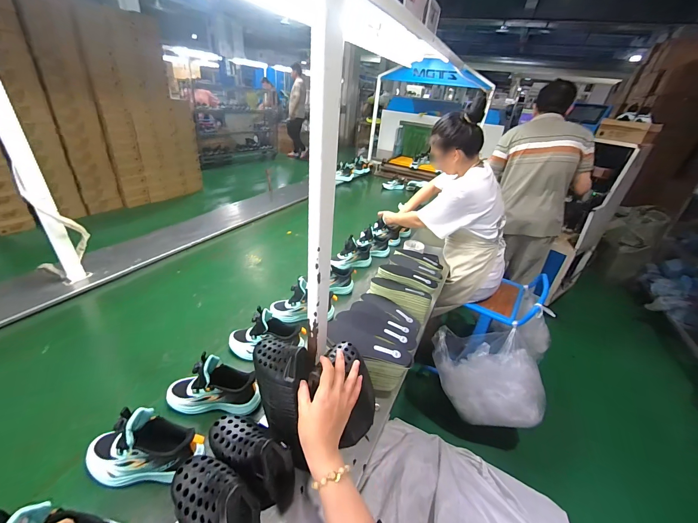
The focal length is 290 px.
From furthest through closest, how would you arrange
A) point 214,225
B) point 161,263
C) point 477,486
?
point 214,225 > point 161,263 > point 477,486

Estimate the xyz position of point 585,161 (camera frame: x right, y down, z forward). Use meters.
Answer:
(1.117, -0.474, 1.392)

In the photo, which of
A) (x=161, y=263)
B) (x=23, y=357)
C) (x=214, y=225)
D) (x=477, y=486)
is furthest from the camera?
(x=214, y=225)

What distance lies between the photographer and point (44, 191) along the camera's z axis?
0.822m

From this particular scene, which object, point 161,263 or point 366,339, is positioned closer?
point 366,339

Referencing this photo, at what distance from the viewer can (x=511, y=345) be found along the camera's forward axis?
115.3 cm

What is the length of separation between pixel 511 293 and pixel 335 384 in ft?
3.782

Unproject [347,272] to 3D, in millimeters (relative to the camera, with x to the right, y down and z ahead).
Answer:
(-5, 41, 1050)

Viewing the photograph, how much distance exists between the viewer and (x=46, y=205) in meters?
0.830

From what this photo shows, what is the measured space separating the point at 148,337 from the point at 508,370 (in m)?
1.210

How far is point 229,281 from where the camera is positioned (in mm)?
1028

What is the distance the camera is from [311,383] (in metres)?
0.488

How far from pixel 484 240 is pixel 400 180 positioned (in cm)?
125.9

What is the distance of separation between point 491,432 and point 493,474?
1.330 ft

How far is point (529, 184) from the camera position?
1548 mm

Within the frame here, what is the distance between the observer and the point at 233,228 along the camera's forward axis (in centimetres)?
141.1

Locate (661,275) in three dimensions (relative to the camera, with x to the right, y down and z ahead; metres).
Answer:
(2.009, 0.088, 1.891)

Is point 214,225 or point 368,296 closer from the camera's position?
point 368,296

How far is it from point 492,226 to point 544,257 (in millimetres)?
704

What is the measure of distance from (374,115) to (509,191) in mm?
1354

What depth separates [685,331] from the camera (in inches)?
63.74

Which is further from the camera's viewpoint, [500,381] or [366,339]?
[500,381]

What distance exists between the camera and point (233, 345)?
77.6 centimetres
